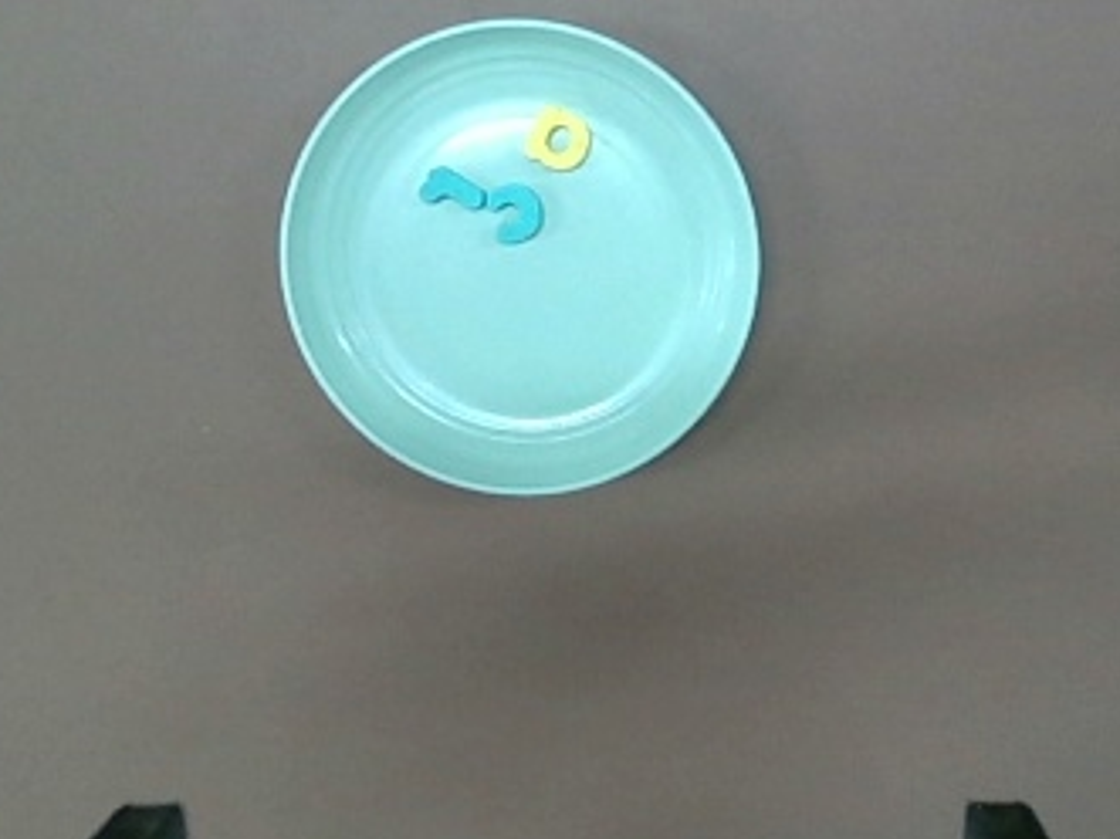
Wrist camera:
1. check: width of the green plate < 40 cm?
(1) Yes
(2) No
1
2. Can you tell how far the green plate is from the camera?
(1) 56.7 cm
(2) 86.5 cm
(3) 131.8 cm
1
